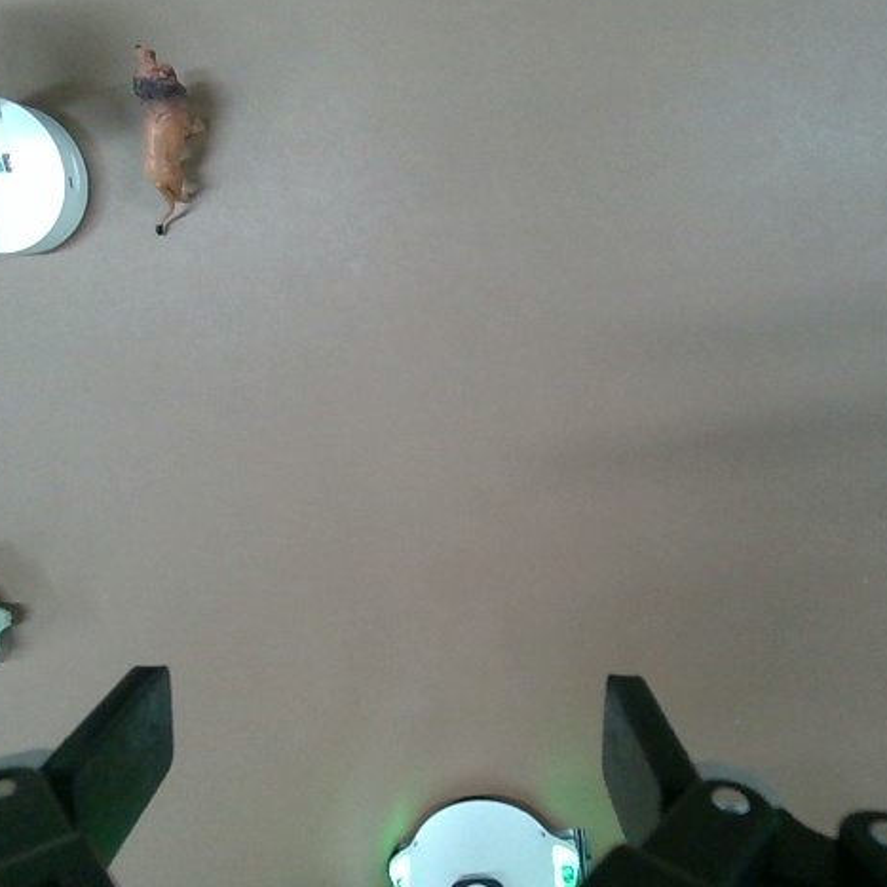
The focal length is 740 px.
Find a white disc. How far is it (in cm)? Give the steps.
Pixel: (4, 179)
Edge pixels: (2, 99), (2, 253)
Size in the image = 253 - 99 = 154 px
True size ≈ 11.5 cm
Distance = focal length × true size / size in the image = 740 × 11.5 / 154 = 55.3 cm
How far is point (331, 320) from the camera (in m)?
0.62
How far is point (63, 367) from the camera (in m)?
0.64
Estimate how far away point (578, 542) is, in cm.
65.3
